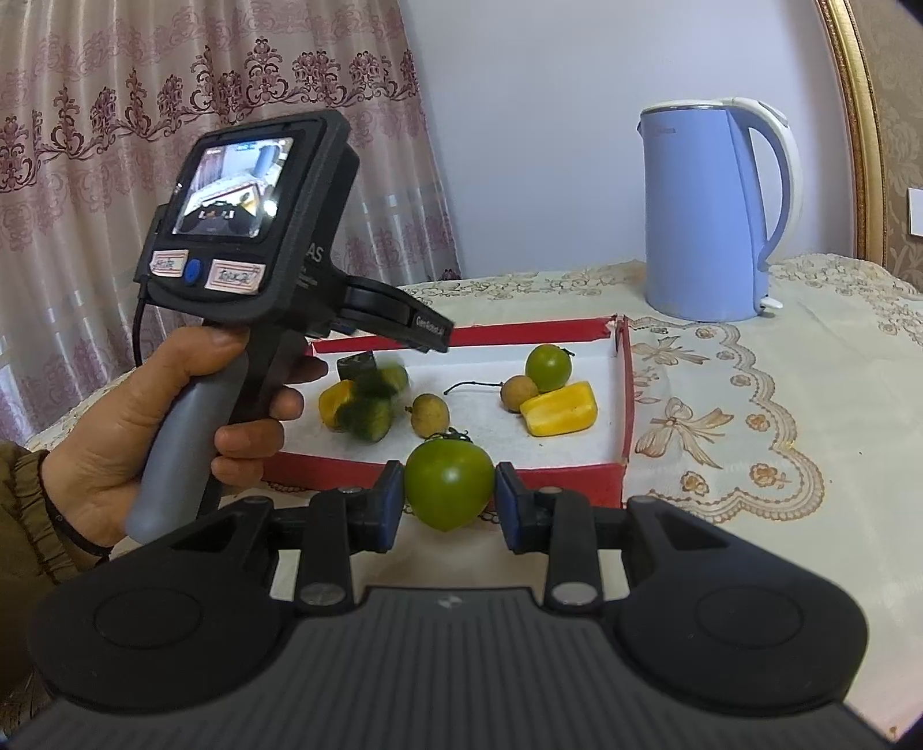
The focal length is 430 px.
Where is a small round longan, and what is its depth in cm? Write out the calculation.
Position in the image: (430, 415)
Opposite edges: (410, 421), (448, 408)
Size in pixels = √((448 - 410)² + (421 - 408)²) = 40 px
True size ≈ 2.8 cm
Depth = focal length · true size / size in pixels = 430 · 2.8 / 40 = 30.1 cm
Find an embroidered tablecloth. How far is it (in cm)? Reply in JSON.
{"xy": [778, 461], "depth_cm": 19.6}
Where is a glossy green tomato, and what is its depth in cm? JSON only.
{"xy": [449, 484], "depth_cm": 13.2}
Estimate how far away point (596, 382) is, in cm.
32.2
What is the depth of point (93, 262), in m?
0.750
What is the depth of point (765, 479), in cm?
18.8
